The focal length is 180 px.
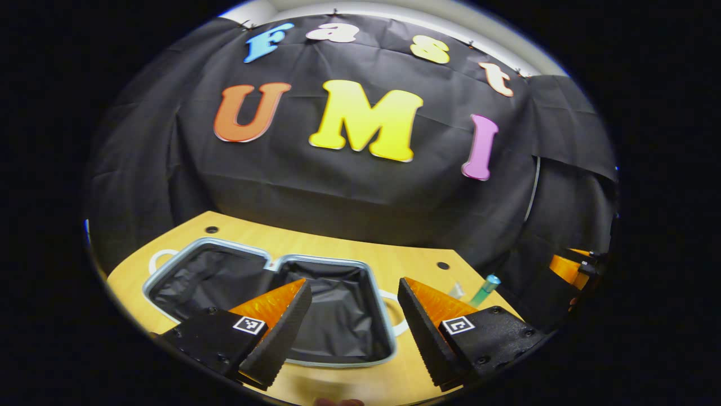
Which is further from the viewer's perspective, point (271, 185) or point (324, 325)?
point (271, 185)

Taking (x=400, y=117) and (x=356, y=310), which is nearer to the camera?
(x=356, y=310)

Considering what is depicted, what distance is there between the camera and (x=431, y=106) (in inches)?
20.51

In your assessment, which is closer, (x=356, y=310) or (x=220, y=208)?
(x=356, y=310)

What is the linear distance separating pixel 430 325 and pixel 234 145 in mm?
729

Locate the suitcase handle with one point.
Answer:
(394,316)

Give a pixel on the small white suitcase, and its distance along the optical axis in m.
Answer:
(332, 262), 0.390 m

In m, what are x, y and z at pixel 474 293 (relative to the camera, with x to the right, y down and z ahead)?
(0.348, 0.308, 0.400)

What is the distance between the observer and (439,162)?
576 millimetres

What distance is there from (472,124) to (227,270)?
3.102 feet

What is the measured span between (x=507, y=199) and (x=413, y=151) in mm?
543

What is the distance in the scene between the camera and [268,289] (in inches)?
10.14

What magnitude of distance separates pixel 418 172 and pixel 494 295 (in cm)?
56.3

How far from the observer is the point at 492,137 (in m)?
0.56

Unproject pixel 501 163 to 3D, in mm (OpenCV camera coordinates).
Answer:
(625, -205, 586)

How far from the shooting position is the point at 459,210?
2.090ft

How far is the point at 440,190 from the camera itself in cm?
60.6

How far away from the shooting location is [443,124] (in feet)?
1.78

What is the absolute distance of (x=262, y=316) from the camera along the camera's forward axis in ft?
0.23
